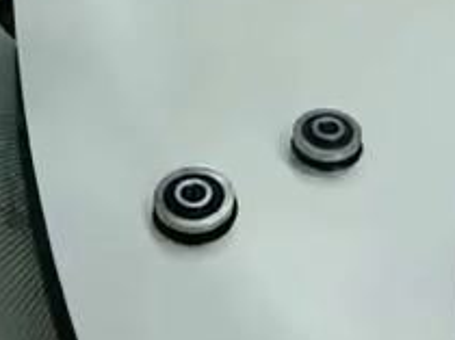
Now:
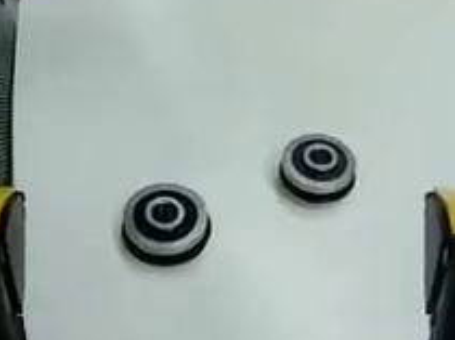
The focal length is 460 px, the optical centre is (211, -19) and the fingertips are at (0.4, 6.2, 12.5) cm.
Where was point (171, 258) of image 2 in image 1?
[202, 235]
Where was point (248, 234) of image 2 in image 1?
[268, 207]
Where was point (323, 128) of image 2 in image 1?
[327, 104]
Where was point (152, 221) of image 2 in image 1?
[182, 202]
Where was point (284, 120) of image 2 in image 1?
[287, 99]
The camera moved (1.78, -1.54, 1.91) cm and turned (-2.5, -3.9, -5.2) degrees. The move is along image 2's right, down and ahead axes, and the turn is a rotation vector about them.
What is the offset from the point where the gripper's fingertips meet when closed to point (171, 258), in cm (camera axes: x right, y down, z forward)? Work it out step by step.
Same point in image 1: (202, 235)
Lens distortion: too large to triangulate
Depth ≈ 18.7 cm
Right of the camera ≈ -1.9 cm
Down from the camera ≈ 13.0 cm
From the fingertips = (right, down, depth) - fingertips = (-1.9, 13.0, 18.7) - (0.4, 6.2, 12.5) = (-2.3, 6.8, 6.2) cm
Between the fingers? no
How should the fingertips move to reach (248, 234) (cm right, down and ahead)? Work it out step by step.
Same point in image 1: (268, 207)
Lens distortion: too large to triangulate
Depth ≈ 21.1 cm
Right of the camera ≈ 1.9 cm
Down from the camera ≈ 13.1 cm
From the fingertips = (right, down, depth) - fingertips = (1.9, 13.1, 21.1) - (0.4, 6.2, 12.5) = (1.5, 6.9, 8.6) cm
Between the fingers? no
